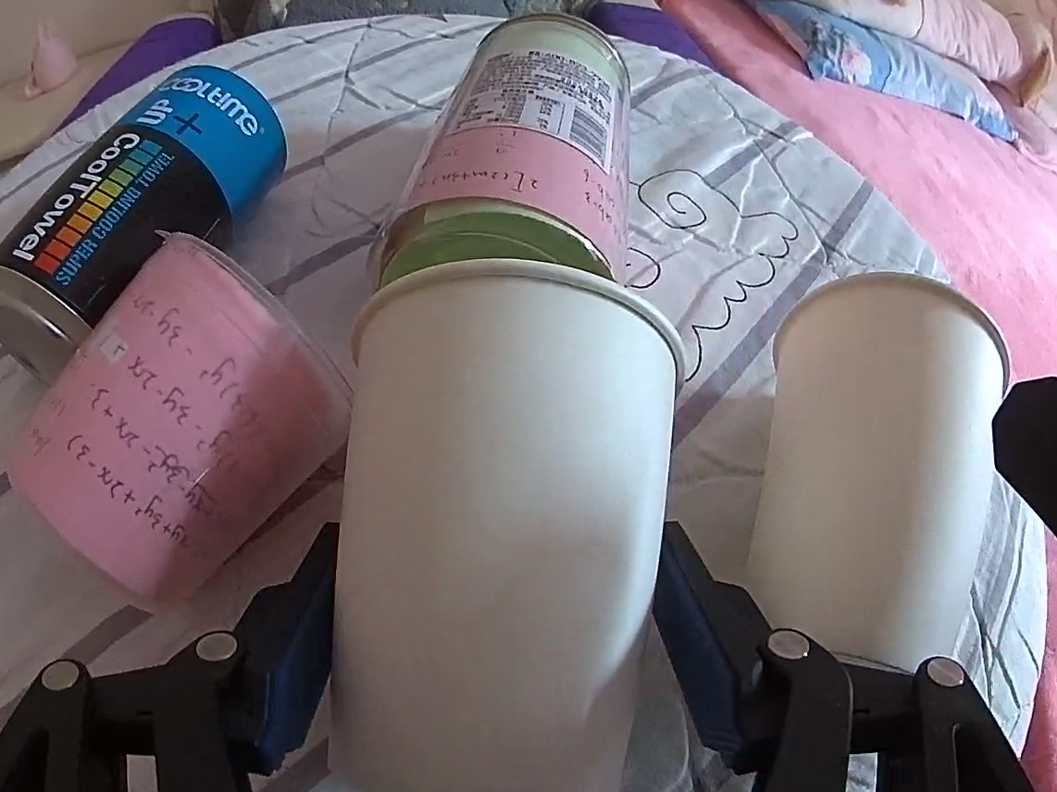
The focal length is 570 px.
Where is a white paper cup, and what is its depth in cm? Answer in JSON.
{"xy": [507, 464], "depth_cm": 8.7}
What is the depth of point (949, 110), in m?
0.758
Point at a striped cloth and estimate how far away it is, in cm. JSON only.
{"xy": [743, 213], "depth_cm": 22.6}
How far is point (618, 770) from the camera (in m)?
0.085
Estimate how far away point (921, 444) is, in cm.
9.4
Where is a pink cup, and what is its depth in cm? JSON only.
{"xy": [193, 409], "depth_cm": 9.9}
